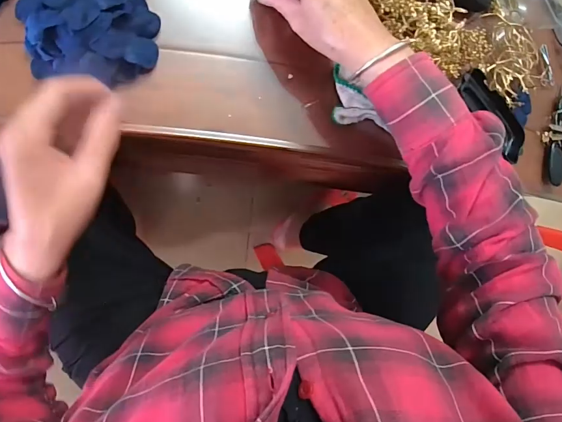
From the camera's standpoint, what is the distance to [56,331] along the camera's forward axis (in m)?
0.39

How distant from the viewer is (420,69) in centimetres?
28.2

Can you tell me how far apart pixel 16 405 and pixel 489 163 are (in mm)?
418

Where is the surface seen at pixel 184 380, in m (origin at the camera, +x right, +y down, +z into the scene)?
(-0.054, 0.101, 0.218)

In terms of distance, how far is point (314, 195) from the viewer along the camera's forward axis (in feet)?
2.97

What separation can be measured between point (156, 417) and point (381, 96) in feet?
0.89

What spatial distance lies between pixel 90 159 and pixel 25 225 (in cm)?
5.9

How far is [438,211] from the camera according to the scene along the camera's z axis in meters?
0.32

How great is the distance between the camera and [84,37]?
0.27 m

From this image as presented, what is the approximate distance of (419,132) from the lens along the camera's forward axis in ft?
0.96

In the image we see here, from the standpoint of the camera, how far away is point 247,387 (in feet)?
0.69

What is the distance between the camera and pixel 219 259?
85.4cm

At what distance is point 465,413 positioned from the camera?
21.5 centimetres

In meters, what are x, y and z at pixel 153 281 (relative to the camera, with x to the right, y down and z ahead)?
(-0.142, 0.080, 0.429)

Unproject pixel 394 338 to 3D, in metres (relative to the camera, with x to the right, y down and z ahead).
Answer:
(0.079, 0.084, 0.254)

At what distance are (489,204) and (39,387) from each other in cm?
40.5
